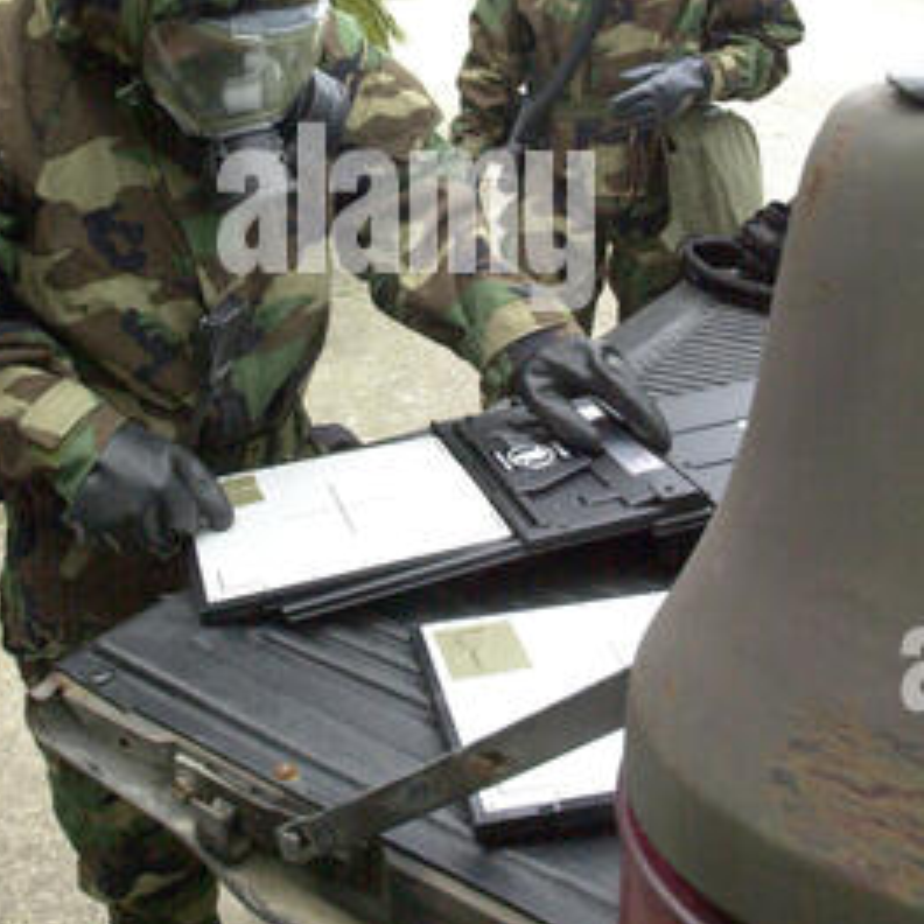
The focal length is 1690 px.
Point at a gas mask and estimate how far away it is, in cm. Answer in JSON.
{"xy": [246, 78], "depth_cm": 189.8}
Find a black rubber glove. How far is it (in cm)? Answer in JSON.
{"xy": [148, 495], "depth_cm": 187.7}
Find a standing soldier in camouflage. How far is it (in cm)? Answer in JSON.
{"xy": [642, 33], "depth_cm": 347.9}
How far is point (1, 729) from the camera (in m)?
3.139
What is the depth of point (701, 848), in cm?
108.5
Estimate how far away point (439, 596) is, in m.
1.769
